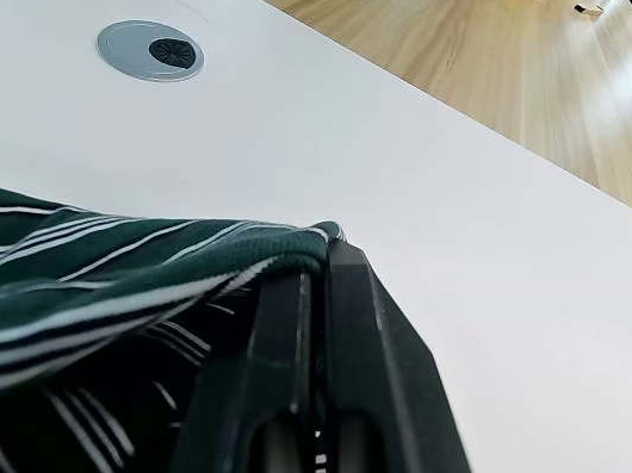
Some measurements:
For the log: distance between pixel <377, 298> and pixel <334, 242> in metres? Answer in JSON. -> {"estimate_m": 0.018}
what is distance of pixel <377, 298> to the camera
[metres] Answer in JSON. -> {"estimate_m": 0.066}
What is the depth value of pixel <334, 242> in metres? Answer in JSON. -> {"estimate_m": 0.079}
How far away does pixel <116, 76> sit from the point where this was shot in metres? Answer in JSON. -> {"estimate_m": 0.209}
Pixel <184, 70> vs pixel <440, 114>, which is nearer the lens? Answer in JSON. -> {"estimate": "pixel <184, 70>"}
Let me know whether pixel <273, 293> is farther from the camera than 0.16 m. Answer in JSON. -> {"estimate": false}
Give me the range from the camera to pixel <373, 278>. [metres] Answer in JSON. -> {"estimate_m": 0.070}
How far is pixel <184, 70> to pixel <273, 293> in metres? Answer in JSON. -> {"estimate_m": 0.216}
